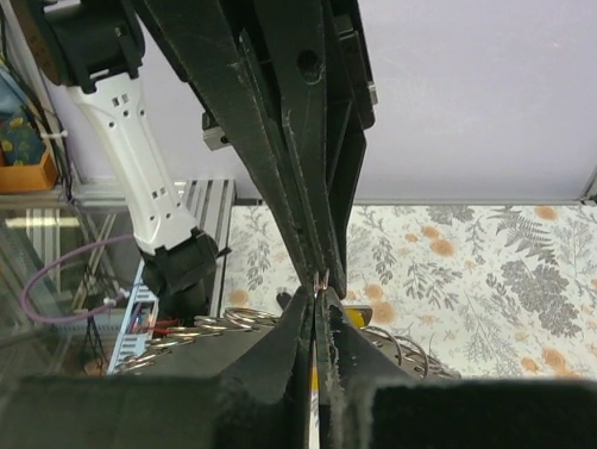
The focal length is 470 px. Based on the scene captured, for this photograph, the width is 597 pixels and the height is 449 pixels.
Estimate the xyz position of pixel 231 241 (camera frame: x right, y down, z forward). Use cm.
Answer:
(-11.1, 2.8, 78.0)

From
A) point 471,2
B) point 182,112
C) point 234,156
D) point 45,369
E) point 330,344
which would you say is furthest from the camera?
point 234,156

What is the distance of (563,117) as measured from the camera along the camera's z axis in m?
0.82

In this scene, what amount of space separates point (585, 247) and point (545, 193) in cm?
18.4

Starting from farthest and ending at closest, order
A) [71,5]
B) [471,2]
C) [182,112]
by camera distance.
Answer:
[182,112] > [471,2] > [71,5]

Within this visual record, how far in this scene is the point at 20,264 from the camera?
734mm

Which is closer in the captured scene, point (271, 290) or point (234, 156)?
point (271, 290)

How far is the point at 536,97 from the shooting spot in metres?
0.79

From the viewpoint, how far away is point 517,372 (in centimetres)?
59.8

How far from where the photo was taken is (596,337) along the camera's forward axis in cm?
63.9

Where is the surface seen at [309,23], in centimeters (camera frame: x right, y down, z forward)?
(0.3, -5.9, 13.8)

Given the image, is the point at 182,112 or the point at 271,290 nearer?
the point at 271,290

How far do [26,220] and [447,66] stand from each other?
75.4cm

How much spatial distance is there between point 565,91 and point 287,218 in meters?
0.81

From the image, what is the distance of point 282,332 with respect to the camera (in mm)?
102

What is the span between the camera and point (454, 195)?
934 millimetres

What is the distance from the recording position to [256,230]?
801 millimetres

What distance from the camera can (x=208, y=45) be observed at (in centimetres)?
14.1

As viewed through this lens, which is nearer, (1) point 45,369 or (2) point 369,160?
(1) point 45,369

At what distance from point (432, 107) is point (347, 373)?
793 mm

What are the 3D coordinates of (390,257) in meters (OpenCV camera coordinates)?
(0.151, 0.054, 0.754)

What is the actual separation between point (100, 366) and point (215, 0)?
1.904 ft

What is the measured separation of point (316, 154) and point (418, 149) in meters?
0.75
